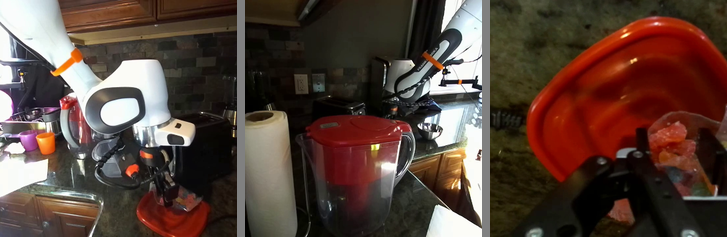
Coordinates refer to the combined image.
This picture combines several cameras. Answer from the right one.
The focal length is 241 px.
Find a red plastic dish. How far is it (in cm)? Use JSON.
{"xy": [600, 82], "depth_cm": 16.4}
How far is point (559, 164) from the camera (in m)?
0.195
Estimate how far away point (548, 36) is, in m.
0.158
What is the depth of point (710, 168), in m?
0.145
